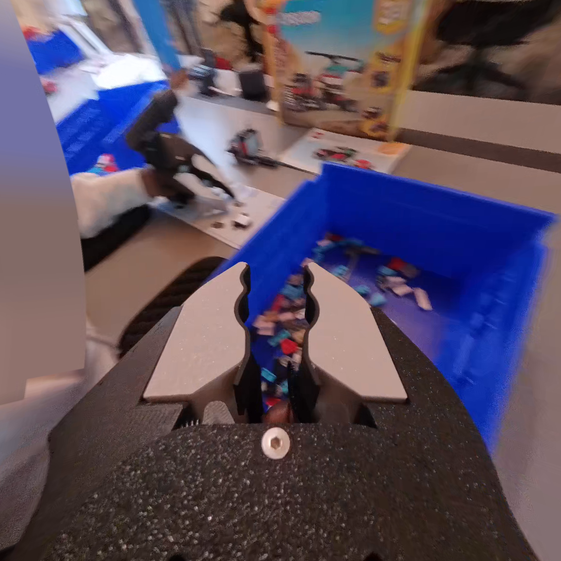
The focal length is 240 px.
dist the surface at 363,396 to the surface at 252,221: 0.359 metres
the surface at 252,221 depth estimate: 0.391 metres
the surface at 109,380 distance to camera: 0.066 metres
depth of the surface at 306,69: 0.426 metres
